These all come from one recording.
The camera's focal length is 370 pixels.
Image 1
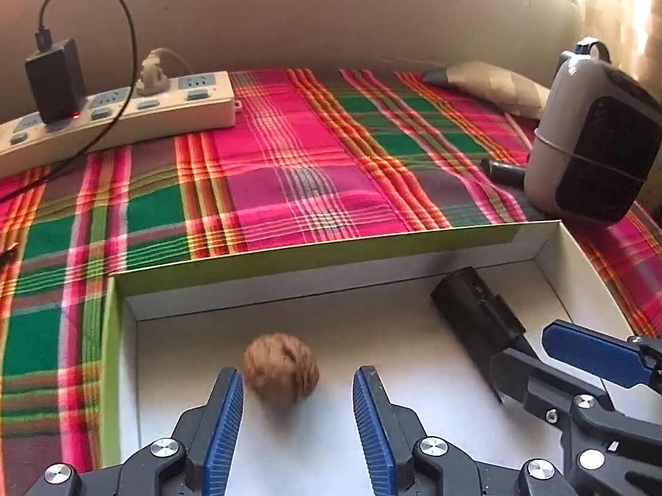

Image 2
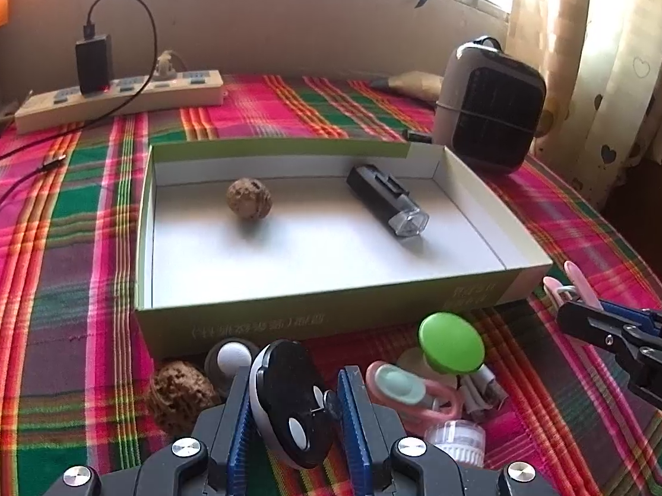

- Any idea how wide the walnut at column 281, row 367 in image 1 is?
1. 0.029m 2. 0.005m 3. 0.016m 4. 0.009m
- 1
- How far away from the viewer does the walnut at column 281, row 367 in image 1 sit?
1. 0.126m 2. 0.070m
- 1
